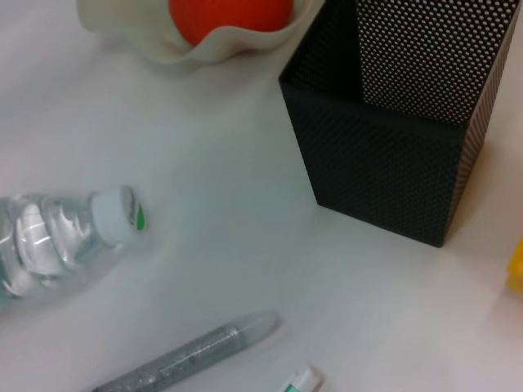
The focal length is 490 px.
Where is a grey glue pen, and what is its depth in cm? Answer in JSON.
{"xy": [188, 360], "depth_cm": 24.8}
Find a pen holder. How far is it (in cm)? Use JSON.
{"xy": [400, 155], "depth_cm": 19.3}
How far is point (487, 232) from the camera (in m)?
0.251
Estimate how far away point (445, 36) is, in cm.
22.1
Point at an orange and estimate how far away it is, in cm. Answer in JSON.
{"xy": [230, 14], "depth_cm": 31.0}
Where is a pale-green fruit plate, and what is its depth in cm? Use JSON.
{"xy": [197, 51], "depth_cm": 30.0}
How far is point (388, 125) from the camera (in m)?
0.179
